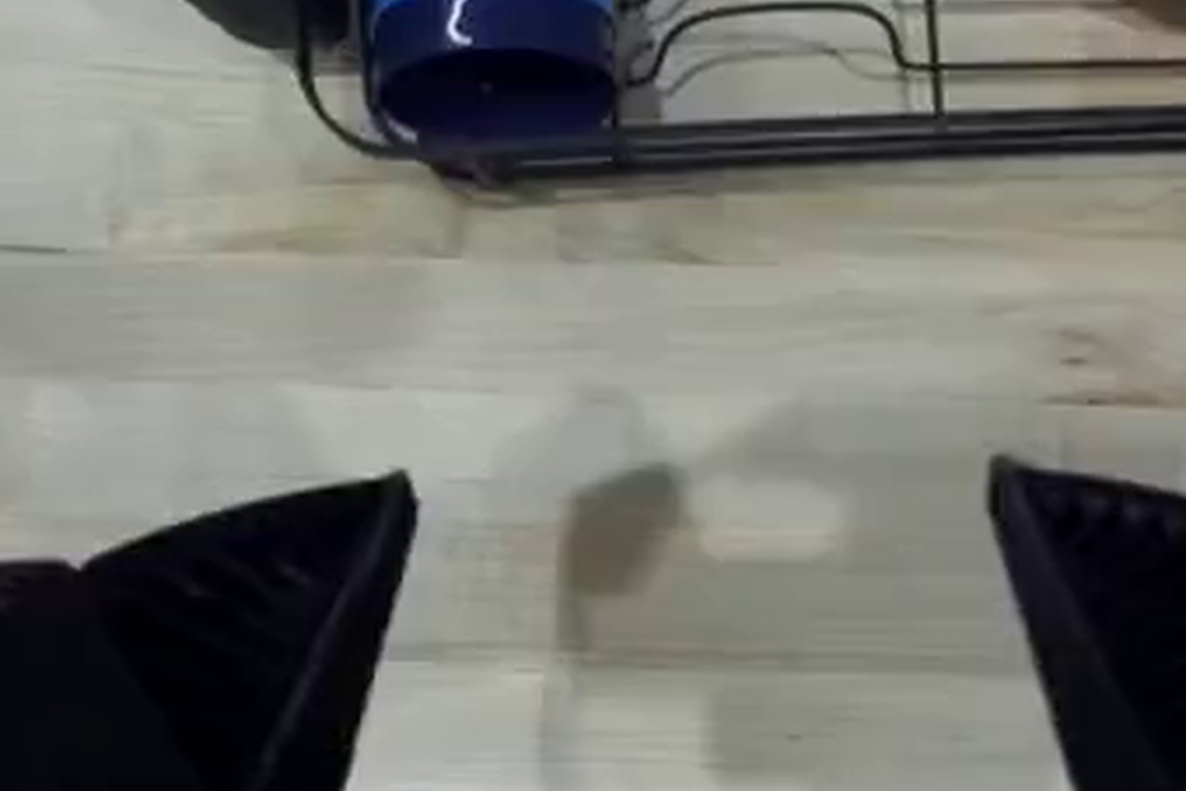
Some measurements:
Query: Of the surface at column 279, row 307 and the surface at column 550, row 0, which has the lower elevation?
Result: the surface at column 279, row 307
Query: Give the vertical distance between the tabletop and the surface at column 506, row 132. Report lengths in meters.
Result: about 0.044 metres
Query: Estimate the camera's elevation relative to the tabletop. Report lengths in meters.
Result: about 0.427 metres
